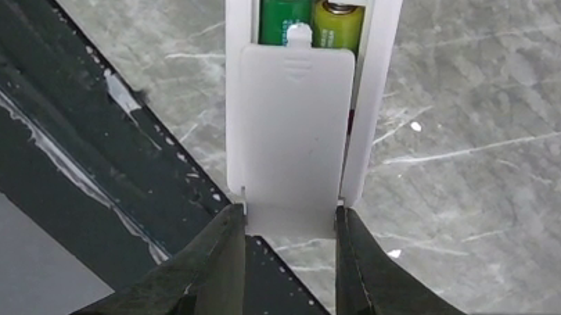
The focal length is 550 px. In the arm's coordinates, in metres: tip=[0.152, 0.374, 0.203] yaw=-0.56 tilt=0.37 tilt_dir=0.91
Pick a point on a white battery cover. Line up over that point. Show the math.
White battery cover: at (292, 129)
Where the gripper would land: (288, 208)
Gap right in the image ≈ 0.002 m
Gap up in the image ≈ 0.026 m
Image right, in the arm's axes = (cos(yaw), sin(yaw)) = (cos(-0.56), sin(-0.56)) = (0.847, -0.531)
Image up, in the arm's axes = (-sin(yaw), cos(yaw)) = (0.531, 0.847)
Move = gap right × image right + gap up × image up = 0.002 × (0.847, -0.531) + 0.026 × (0.531, 0.847) = (0.015, 0.021) m
Target = tip + move = (0.152, 0.374) + (0.015, 0.021) = (0.167, 0.395) m
Distance to move = √(0.015² + 0.021²) = 0.026 m
Already lined up (within 0.02 m)? 0.026 ≥ 0.02, so no
